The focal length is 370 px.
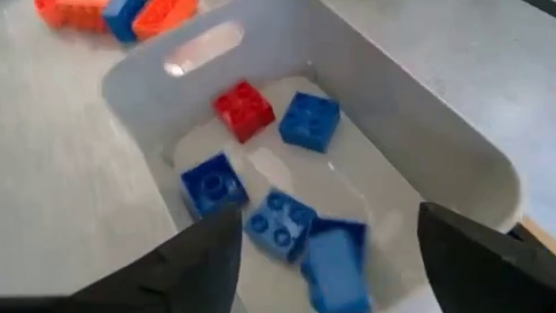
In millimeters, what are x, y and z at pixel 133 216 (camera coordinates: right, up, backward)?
(-100, -41, -261)

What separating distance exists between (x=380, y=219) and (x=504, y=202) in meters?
0.085

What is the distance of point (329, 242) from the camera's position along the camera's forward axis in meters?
0.193

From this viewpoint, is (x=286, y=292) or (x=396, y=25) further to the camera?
(x=396, y=25)

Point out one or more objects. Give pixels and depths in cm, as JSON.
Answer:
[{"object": "white tray", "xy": [406, 80], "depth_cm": 17.9}, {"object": "blurred blue block", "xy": [334, 274], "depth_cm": 18.5}]

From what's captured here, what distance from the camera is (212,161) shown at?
238 mm

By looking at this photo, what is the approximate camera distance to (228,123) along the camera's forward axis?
0.259m

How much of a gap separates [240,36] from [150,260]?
8.21 inches

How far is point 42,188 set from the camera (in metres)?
0.291

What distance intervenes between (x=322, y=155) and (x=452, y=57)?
1.261 metres

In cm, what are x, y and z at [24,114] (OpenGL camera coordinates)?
(-22.8, 3.8, -34.1)

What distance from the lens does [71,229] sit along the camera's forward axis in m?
0.266

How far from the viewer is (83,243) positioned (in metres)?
0.258

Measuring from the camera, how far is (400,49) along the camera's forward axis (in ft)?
4.514

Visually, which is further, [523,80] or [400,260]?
[523,80]

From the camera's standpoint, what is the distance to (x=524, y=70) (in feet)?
4.001

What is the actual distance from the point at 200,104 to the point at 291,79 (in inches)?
2.81

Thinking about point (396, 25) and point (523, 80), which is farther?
point (396, 25)
